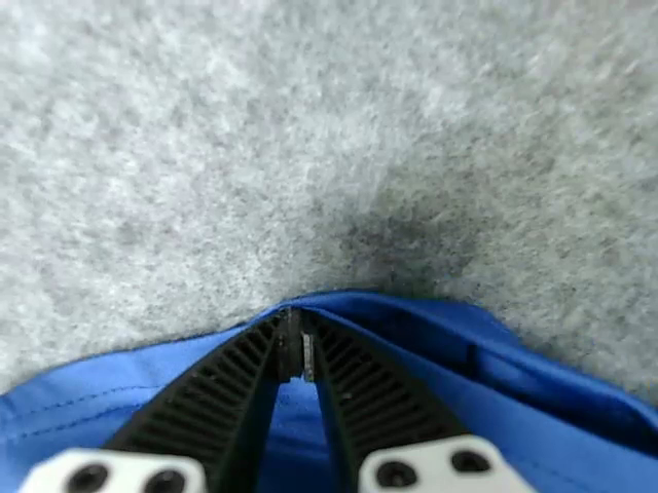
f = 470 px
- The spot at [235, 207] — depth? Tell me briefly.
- About 170 millimeters from the camera.
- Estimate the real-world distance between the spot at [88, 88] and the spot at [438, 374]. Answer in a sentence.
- It comes to 145 millimeters.
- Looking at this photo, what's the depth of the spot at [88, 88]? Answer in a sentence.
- The spot at [88, 88] sits about 151 millimeters away.
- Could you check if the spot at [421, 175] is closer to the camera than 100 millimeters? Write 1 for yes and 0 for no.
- 0
